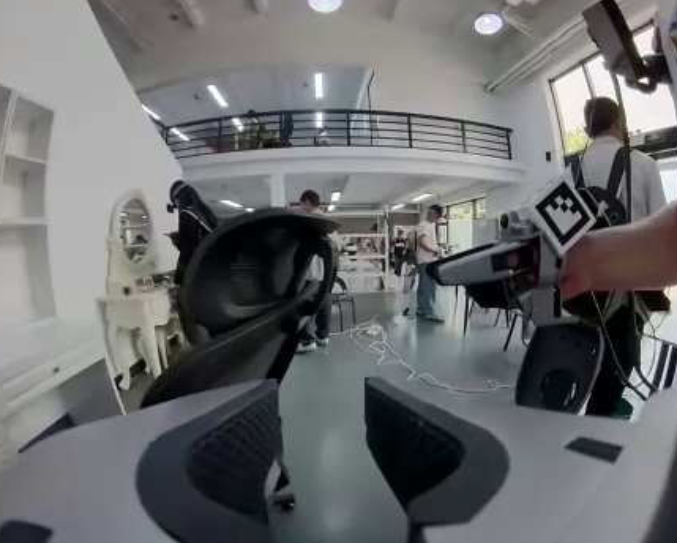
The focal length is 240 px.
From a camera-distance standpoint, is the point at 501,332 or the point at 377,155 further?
the point at 377,155

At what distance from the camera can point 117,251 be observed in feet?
4.78

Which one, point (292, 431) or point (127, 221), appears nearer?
point (292, 431)

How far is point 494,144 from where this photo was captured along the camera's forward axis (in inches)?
190.18

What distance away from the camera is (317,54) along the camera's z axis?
4.22 metres

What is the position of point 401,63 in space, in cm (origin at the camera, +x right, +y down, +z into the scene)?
(156.1, -492.6, 447.2)

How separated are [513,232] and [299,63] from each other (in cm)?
646.9

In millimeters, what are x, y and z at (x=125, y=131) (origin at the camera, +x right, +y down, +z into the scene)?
(-1862, -1219, 1445)

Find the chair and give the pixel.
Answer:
(245,286)

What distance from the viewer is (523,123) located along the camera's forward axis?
14.104 ft

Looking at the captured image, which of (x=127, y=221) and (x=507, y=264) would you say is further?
(x=127, y=221)

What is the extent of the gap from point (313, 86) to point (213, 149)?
3.16 metres

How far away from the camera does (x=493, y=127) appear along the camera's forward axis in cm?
479.6

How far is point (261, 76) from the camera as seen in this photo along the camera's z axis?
4.65 metres

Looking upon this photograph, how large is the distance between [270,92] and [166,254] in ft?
18.42

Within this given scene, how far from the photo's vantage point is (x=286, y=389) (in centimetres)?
170.0

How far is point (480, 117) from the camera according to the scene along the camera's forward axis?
4.90 metres

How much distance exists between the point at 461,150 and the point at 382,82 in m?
2.46
